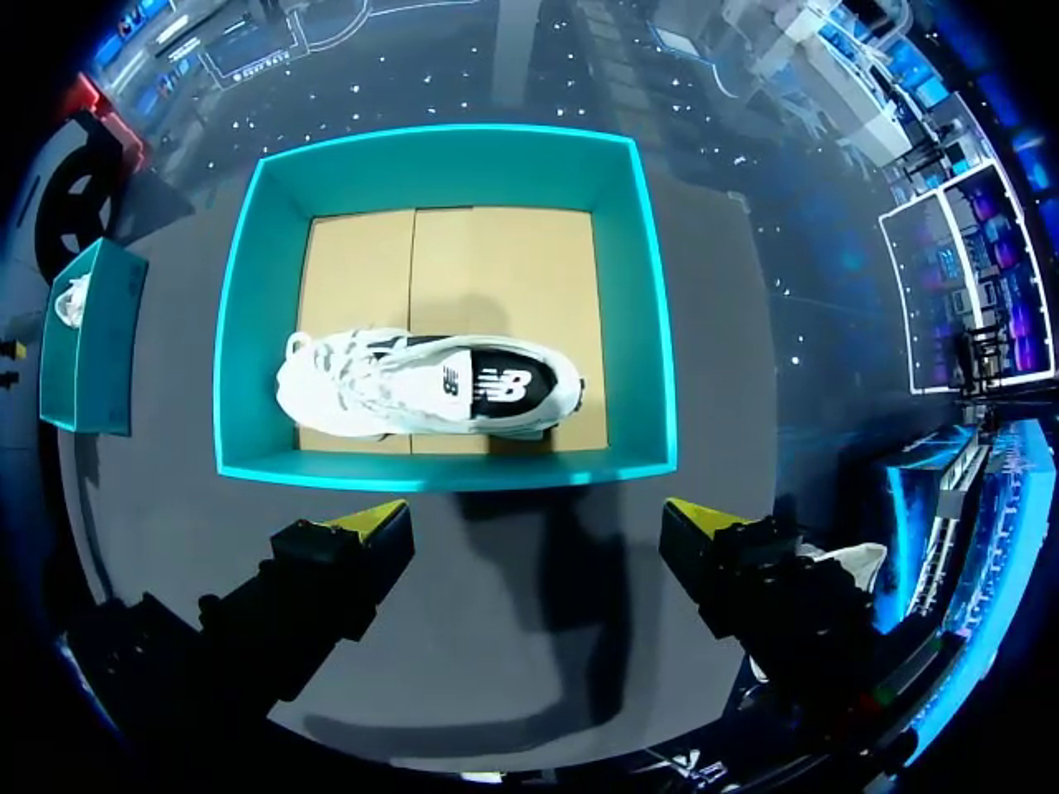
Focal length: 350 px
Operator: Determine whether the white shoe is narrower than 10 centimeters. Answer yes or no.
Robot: yes
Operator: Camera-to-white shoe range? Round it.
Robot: 27 centimeters
